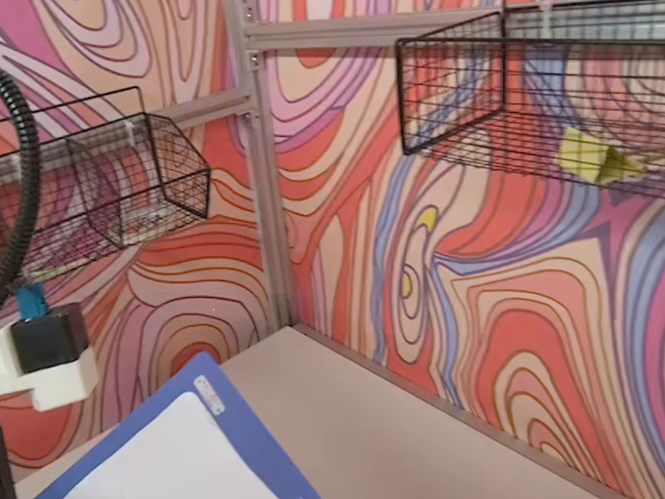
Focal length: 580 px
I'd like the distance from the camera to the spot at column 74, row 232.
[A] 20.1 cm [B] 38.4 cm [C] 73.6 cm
[C]
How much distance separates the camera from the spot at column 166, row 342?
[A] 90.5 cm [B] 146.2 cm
[A]
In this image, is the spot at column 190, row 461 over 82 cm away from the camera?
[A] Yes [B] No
[B]
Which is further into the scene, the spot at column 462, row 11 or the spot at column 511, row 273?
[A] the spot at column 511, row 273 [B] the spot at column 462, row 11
[A]
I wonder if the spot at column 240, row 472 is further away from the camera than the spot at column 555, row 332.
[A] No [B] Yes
[A]
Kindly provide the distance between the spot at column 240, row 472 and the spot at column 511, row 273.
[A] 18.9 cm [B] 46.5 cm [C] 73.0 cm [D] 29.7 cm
[B]
